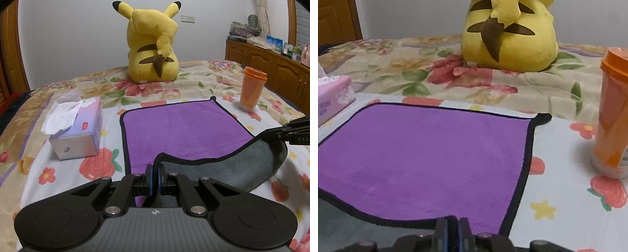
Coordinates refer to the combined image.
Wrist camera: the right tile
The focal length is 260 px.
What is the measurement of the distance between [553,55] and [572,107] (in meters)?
0.24

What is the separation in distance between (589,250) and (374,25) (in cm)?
202.6

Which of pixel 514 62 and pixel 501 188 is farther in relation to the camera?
pixel 514 62

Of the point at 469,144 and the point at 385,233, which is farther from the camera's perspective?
the point at 469,144

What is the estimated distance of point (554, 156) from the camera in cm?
29.8

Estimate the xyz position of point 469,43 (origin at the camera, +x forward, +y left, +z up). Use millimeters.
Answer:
(585, 7, 198)

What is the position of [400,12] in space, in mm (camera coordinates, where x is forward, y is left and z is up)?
(1670, 501, 840)

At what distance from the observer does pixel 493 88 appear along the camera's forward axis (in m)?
0.52

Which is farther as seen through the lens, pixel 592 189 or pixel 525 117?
pixel 525 117

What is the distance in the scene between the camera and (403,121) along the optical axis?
1.223 ft

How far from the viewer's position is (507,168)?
27.4 cm

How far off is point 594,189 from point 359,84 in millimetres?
572

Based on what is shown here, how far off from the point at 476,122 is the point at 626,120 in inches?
7.94

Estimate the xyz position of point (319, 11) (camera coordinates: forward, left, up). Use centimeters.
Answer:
(139.0, 101.4, 83.1)

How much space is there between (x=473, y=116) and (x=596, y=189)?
0.20 metres

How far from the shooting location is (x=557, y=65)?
0.64 m

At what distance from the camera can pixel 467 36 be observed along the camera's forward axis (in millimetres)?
585

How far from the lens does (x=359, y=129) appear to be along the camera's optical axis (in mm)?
360

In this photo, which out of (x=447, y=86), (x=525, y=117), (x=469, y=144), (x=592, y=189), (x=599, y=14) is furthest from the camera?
(x=599, y=14)

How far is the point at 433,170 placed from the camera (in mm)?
277

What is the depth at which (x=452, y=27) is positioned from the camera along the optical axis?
1.63m

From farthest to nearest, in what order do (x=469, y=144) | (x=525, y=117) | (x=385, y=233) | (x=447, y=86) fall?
(x=447, y=86), (x=525, y=117), (x=469, y=144), (x=385, y=233)

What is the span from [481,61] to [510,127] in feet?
0.96
